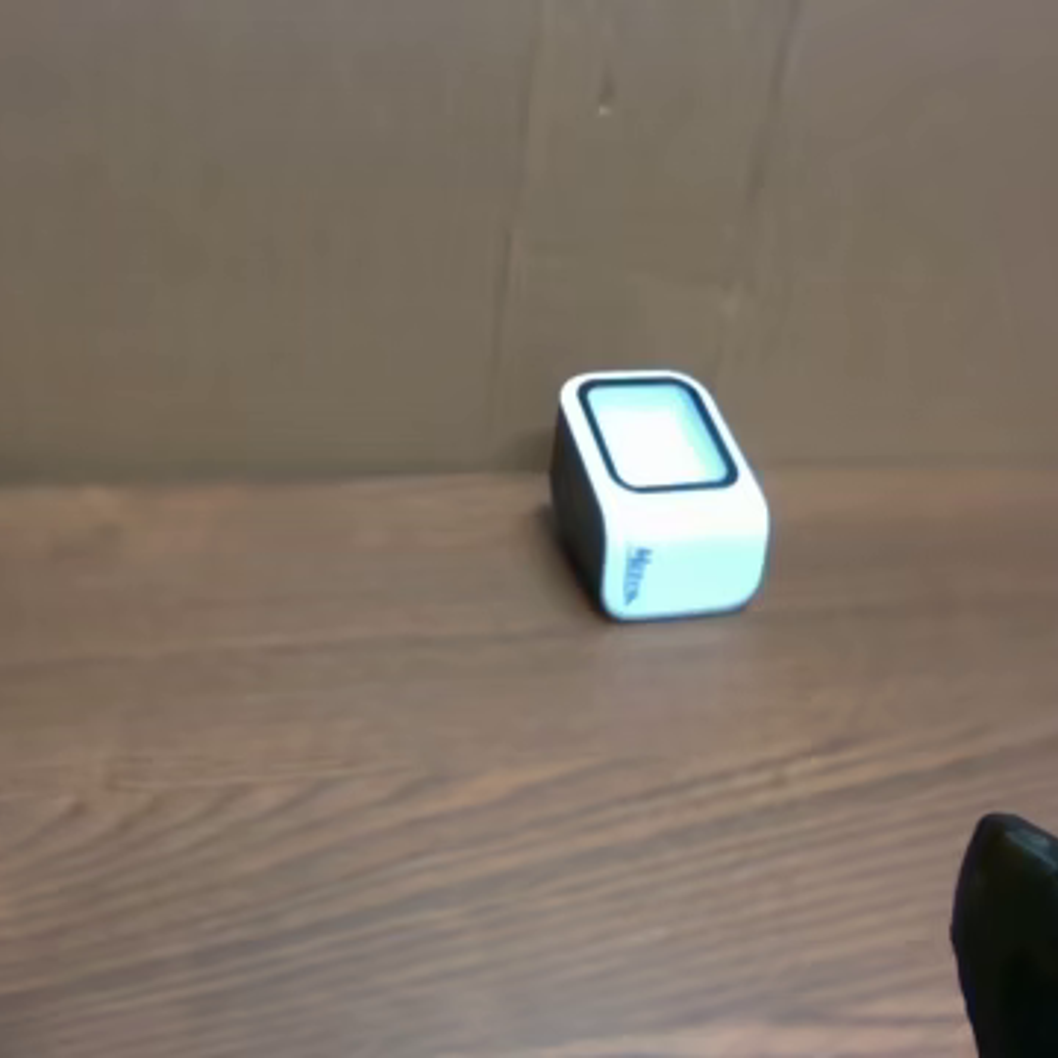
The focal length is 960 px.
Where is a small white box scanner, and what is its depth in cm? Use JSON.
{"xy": [659, 509], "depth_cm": 47.6}
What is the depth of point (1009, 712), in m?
0.453
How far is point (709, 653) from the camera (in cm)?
47.9
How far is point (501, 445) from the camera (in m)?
0.630
